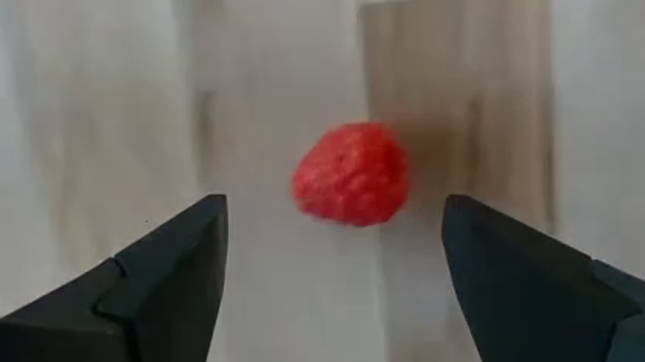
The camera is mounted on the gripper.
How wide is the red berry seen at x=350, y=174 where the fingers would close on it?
around 1.0 in
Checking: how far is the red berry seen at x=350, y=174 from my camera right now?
around 4.2 in
